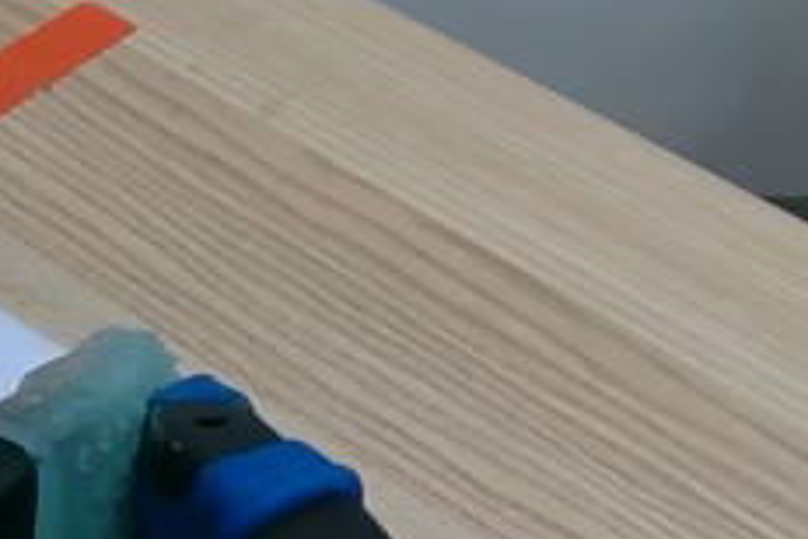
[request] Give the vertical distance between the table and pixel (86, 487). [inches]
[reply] approx. 5.4 in
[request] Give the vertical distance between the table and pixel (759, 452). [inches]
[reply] approx. 0.0 in
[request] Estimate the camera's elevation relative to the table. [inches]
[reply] approx. 9.1 in
